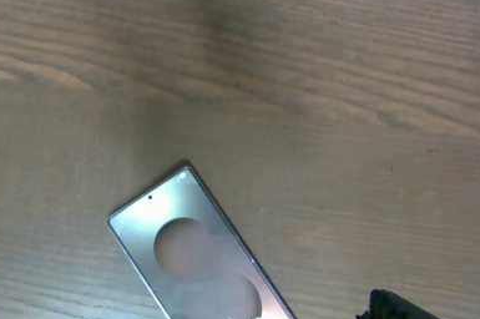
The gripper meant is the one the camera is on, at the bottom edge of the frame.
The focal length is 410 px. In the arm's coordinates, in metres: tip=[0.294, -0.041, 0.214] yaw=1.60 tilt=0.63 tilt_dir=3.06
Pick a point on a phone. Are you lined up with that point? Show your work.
Phone: at (228, 313)
Going straight down, the gripper lands at: (162, 262)
Gap right in the image ~ 0.051 m
Gap up in the image ~ -0.037 m
Image right, in the arm's axes = (cos(yaw), sin(yaw)) = (cos(1.60), sin(1.60)) = (-0.029, 1.000)
Image up, in the arm's axes = (-sin(yaw), cos(yaw)) = (-1.000, -0.029)
Move = gap right * image right + gap up * image up = 0.051 * (-0.029, 1.000) + (-0.037) * (-1.000, -0.029) = (0.036, 0.052) m
Target = tip + move = (0.294, -0.041) + (0.036, 0.052) = (0.330, 0.011) m
Distance to move = sqrt(0.036**2 + 0.052**2) = 0.063 m
Lined up (within 0.02 m)? 0.063 >= 0.02, so no
